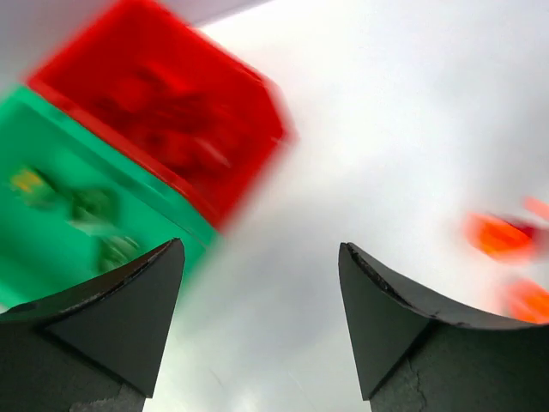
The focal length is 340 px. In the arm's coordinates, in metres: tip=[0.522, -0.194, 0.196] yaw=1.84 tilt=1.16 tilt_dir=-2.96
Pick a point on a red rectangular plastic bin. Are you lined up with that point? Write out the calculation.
Red rectangular plastic bin: at (231, 163)
Where the gripper would land, going straight down: (230, 276)
Error right in the image ≈ -0.008 m
Error up in the image ≈ 0.100 m
Image right, in the arm's axes = (cos(yaw), sin(yaw)) = (cos(1.84), sin(1.84)) = (-0.266, 0.964)
Image up, in the arm's axes = (-sin(yaw), cos(yaw)) = (-0.964, -0.266)
Move = error right × image right + error up × image up = -0.008 × (-0.266, 0.964) + 0.100 × (-0.964, -0.266) = (-0.094, -0.034) m
Goal = tip + move = (0.522, -0.194) + (-0.094, -0.034) = (0.428, -0.228) m
Length of the move = √((-0.094)² + (-0.034)²) = 0.100 m
Lined up (within 0.02 m)? 0.100 ≥ 0.02, so no
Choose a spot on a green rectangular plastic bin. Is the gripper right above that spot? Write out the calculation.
Green rectangular plastic bin: at (51, 137)
Where the gripper would land, going straight down: (230, 276)
Error right in the image ≈ -0.159 m
Error up in the image ≈ 0.106 m
Image right, in the arm's axes = (cos(yaw), sin(yaw)) = (cos(1.84), sin(1.84)) = (-0.266, 0.964)
Image up, in the arm's axes = (-sin(yaw), cos(yaw)) = (-0.964, -0.266)
Move = error right × image right + error up × image up = -0.159 × (-0.266, 0.964) + 0.106 × (-0.964, -0.266) = (-0.060, -0.181) m
Goal = tip + move = (0.522, -0.194) + (-0.060, -0.181) = (0.462, -0.375) m
Length of the move = √((-0.060)² + (-0.181)²) = 0.191 m
Lined up (within 0.02 m)? 0.191 ≥ 0.02, so no
